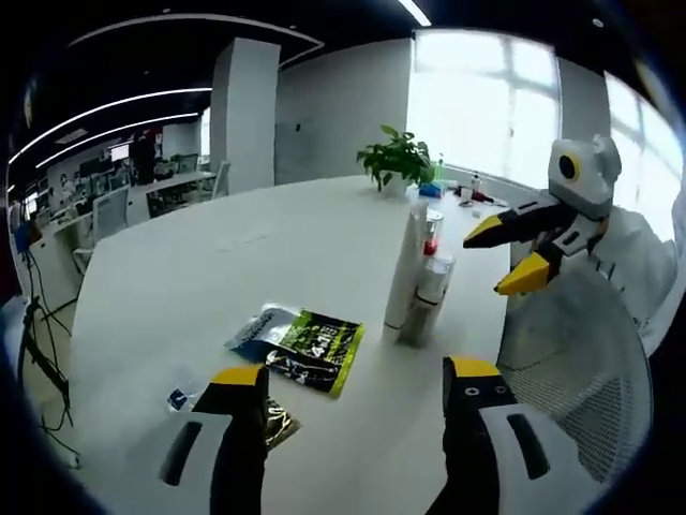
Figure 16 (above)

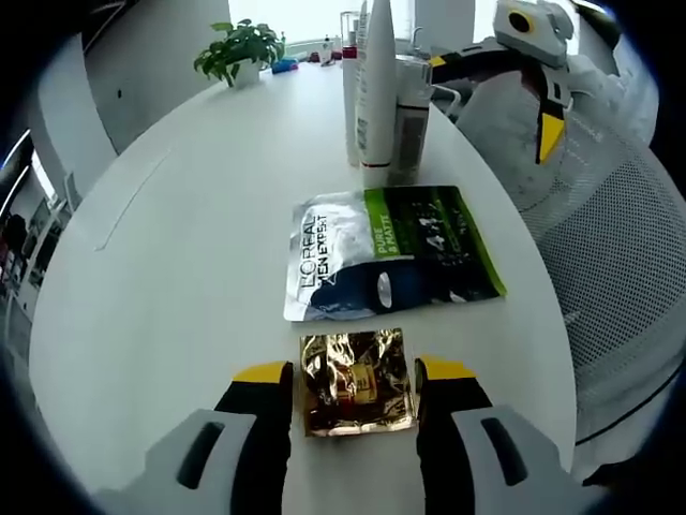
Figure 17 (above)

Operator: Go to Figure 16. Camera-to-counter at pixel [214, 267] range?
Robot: 42.7 centimeters.
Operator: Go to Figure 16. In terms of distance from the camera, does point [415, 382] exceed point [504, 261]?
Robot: No.
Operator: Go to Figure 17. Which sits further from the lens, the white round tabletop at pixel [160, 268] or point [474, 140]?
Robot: Point [474, 140].
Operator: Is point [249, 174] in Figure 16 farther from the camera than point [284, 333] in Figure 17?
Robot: Yes.
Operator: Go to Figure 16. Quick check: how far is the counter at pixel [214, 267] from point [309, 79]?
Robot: 362.2 centimeters.
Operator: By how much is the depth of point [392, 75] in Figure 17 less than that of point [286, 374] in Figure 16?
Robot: 11.9 centimeters.
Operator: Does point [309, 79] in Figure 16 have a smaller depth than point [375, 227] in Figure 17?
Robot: No.
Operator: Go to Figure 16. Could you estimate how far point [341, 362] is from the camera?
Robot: 25.7 centimeters.
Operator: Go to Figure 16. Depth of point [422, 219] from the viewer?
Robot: 22.3 centimeters.
